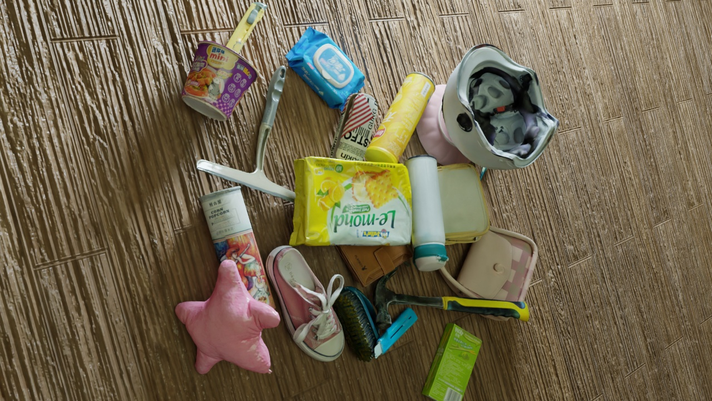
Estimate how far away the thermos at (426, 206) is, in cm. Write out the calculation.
Edges: (419, 155), (432, 271)
True span parallel to the image plane ~ 22.9 cm
Apparent span = sqrt((432 - 419)**2 + (271 - 155)**2) = 117 px
Focal length ~ 510 px
Distance = focal length * true span / apparent span = 510 * 22.9 / 117 = 99.8 cm
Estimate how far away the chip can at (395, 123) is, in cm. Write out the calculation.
Edges: (425, 74), (378, 162)
True span parallel to the image plane ~ 20.4 cm
Apparent span = sqrt((425 - 378)**2 + (162 - 74)**2) = 100 px
Distance = focal length * true span / apparent span = 510 * 20.4 / 100 = 104.0 cm
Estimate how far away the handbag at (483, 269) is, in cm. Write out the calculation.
Edges: (439, 269), (534, 269)
True span parallel to the image plane ~ 20.7 cm
Apparent span = 534 - 439 = 95 px
Distance = focal length * true span / apparent span = 510 * 20.7 / 95 = 111.1 cm
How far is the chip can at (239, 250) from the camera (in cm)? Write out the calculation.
Edges: (237, 185), (274, 308)
True span parallel to the image plane ~ 21.3 cm
Apparent span = sqrt((274 - 237)**2 + (308 - 185)**2) = 128 px
Distance = focal length * true span / apparent span = 510 * 21.3 / 128 = 84.9 cm
